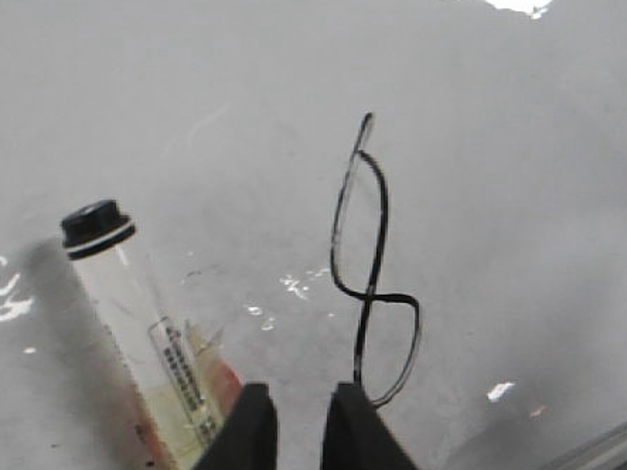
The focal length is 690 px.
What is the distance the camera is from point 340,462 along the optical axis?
3.98 inches

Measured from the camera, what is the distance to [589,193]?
1.160 feet

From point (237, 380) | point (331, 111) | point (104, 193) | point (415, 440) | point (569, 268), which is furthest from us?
point (569, 268)

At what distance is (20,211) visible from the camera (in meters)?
0.160

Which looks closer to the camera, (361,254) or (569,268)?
(361,254)

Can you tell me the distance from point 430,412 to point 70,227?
0.169m

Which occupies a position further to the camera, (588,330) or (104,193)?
(588,330)

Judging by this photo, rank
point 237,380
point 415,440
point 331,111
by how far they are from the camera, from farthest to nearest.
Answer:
1. point 415,440
2. point 331,111
3. point 237,380

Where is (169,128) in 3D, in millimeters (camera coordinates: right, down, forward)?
(-39, -29, 186)

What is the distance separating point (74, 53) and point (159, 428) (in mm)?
92

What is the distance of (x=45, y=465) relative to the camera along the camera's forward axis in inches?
6.48

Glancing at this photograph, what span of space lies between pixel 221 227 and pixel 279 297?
0.031 metres

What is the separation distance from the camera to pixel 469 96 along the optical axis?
0.279 metres

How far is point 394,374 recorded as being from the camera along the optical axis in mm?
253

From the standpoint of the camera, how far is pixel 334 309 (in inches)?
9.11

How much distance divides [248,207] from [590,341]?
0.234m

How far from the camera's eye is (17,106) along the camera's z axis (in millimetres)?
159

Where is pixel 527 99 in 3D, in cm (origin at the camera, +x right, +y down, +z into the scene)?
(9.4, -6.0, 30.9)

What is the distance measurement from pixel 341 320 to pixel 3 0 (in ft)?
0.451

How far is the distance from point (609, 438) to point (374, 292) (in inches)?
8.02

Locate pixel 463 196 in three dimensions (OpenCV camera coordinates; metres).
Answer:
(0.060, -0.016, 0.280)

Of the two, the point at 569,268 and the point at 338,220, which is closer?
the point at 338,220

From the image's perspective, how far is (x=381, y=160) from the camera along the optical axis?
0.804 feet
